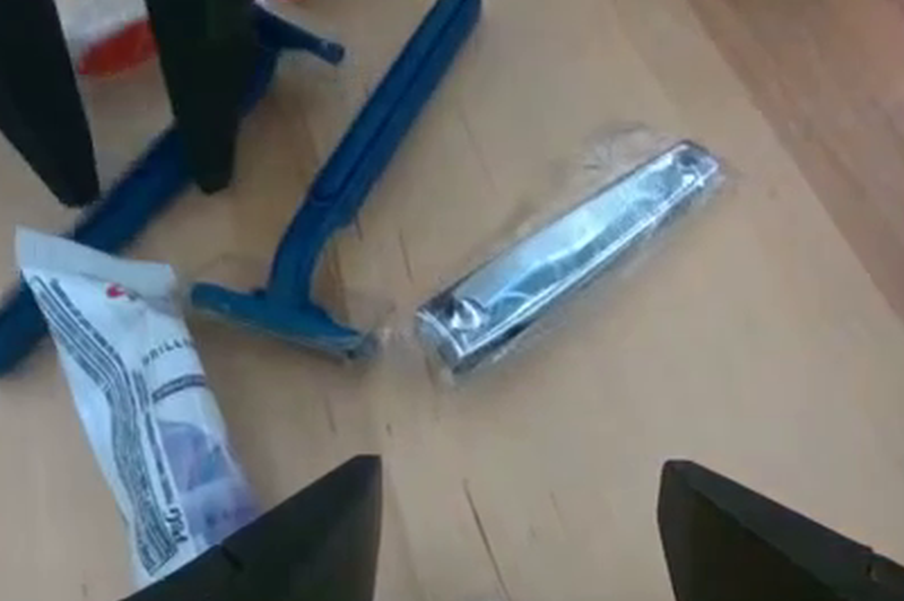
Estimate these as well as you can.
In a y-up frame laid over the photo, is the y component of the offset vector from the tube at (136, 410) toward the razor at (335, 175) positive or negative?
(A) positive
(B) negative
=> A
Sweeping a sheet leftward across the whole view, which ends up covered last: the tube at (136, 410) or the razor at (335, 175)?
(A) the tube
(B) the razor
=> A
For an arm entering from the right edge of the camera's view, which of the razor at (335, 175) or the tube at (136, 410) is first in line?
(A) the tube
(B) the razor
=> B
If the picture were flipped upside down, would the tube at (136, 410) be above the razor at (335, 175)?
(A) yes
(B) no
=> A
